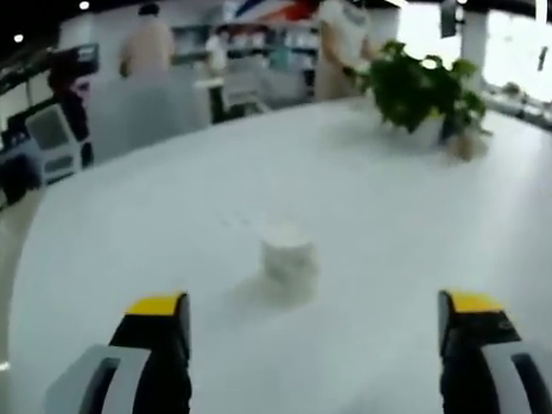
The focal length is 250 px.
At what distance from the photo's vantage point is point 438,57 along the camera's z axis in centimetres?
49.7

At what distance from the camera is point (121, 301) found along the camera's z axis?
277 mm

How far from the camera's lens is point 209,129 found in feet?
2.913

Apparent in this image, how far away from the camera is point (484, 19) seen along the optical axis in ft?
8.031

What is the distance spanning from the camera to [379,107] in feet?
2.120

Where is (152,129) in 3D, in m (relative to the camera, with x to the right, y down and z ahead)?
(-0.462, -0.270, 0.821)

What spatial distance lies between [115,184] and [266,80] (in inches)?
94.25

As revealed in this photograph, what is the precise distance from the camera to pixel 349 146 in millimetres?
655

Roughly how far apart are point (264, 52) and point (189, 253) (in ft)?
16.503

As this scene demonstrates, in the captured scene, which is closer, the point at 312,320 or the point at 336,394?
the point at 336,394

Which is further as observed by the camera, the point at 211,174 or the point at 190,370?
the point at 211,174

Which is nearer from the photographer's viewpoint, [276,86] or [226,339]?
[226,339]

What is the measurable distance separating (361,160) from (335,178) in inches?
4.63

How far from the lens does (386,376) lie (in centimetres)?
18.4

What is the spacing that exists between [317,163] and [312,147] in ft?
0.342

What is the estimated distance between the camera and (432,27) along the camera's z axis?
3.449 metres

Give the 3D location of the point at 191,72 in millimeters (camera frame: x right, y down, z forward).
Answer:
(-339, -502, 835)
